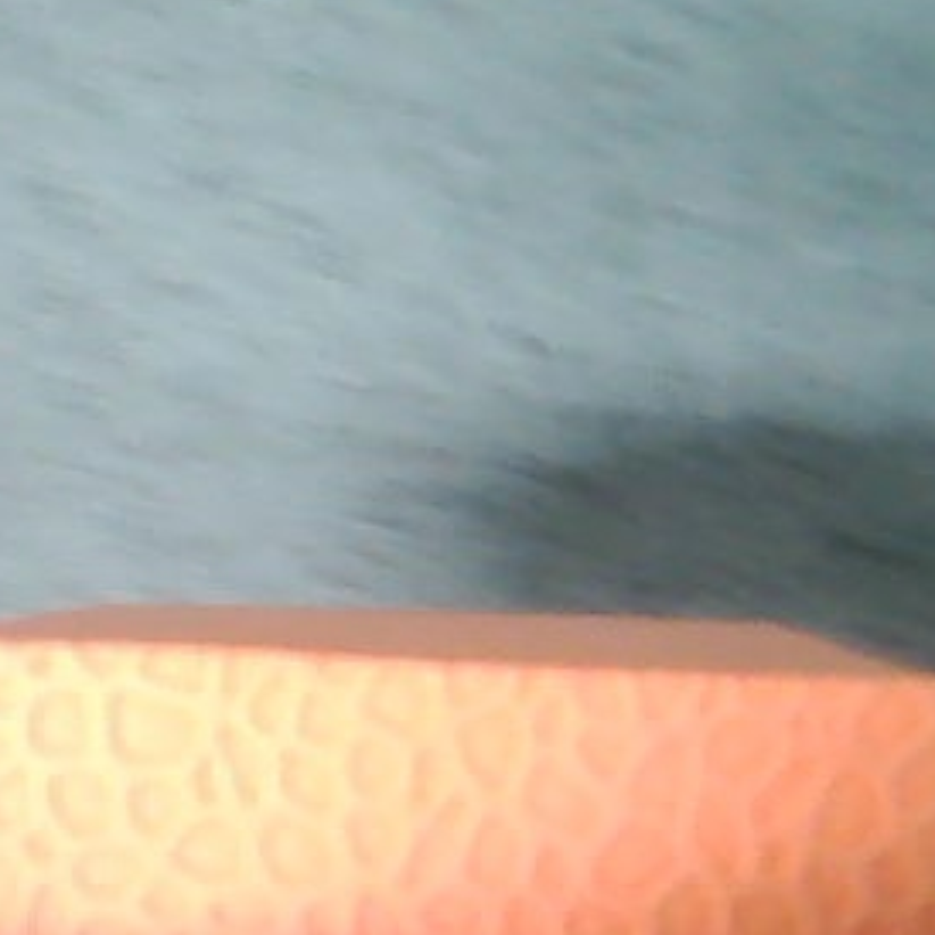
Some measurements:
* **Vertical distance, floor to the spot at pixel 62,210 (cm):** 0.0
